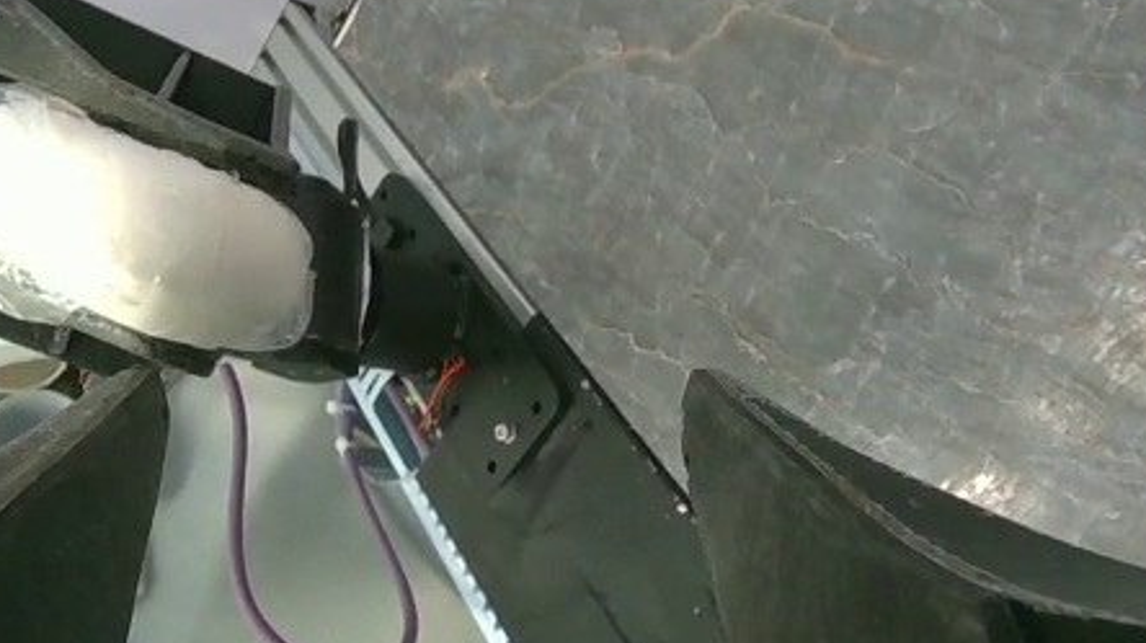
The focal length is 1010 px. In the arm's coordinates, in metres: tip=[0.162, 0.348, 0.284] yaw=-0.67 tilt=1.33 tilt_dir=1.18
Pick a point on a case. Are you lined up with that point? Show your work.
Case: pixel (120, 225)
Going straight down, the gripper lands at: (1052, 501)
Offset right in the image ≈ -0.009 m
Offset up in the image ≈ 0.017 m
Image right, in the arm's axes = (cos(yaw), sin(yaw)) = (cos(-0.67), sin(-0.67)) = (0.784, -0.621)
Image up, in the arm's axes = (-sin(yaw), cos(yaw)) = (0.621, 0.784)
Move = offset right · image right + offset up · image up = -0.009 · (0.784, -0.621) + 0.017 · (0.621, 0.784) = (0.004, 0.019) m
Target = tip + move = (0.162, 0.348) + (0.004, 0.019) = (0.166, 0.367) m
Distance to move = √(0.004² + 0.019²) = 0.019 m
Lined up (within 0.02 m)? 0.019 < 0.02, so yes
